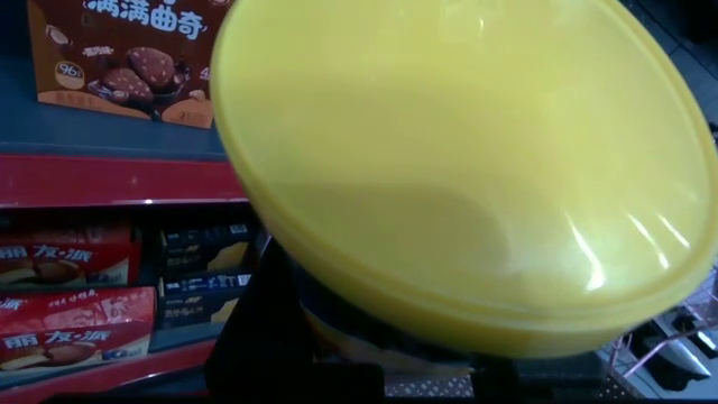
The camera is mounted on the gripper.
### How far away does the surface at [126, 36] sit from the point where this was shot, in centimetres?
28.7

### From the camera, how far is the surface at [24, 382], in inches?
19.3

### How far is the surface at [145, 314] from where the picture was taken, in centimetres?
50.7

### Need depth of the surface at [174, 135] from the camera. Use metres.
0.346

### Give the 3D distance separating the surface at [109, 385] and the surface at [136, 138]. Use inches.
17.0

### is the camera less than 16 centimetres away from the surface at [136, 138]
No

